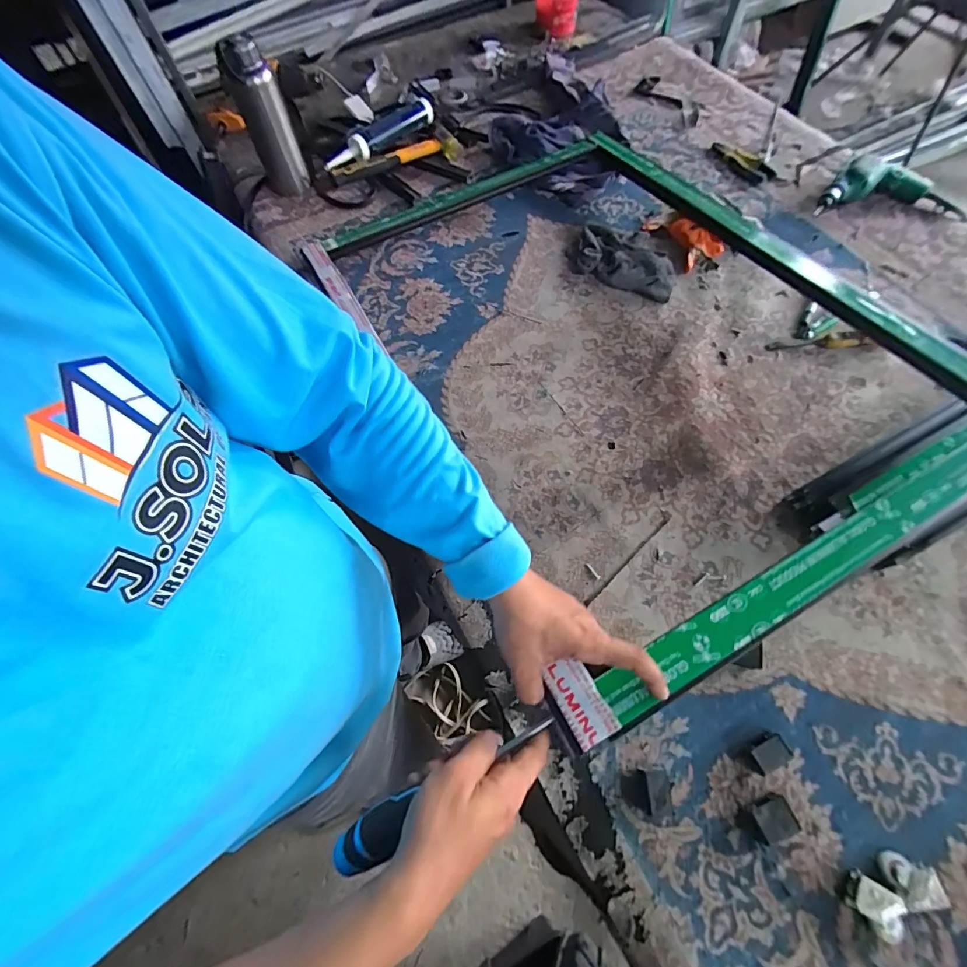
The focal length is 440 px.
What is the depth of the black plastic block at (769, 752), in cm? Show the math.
Edges: (752, 766), (785, 742)
Actual size ≈ 4.6 cm
Apparent size = √((785 − 752)² + (766 − 742)²) = 41 px
Distance = focal length × actual size ÷ apparent size = 440 × 4.6 ÷ 41 = 49.4 cm
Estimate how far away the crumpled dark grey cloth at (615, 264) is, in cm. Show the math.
Edges: (570, 244), (675, 278)
Actual size ≈ 20.9 cm
Apparent size = √((675 − 570)² + (278 − 244)²) = 110 px
Distance = focal length × actual size ÷ apparent size = 440 × 20.9 ÷ 110 = 83.6 cm
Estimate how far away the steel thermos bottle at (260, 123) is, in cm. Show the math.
Edges: (228, 36), (302, 196)
Actual size ≈ 34.2 cm
Apparent size = √((302 − 228)² + (196 − 36)²) = 176 px
Distance = focal length × actual size ÷ apparent size = 440 × 34.2 ÷ 176 = 85.5 cm
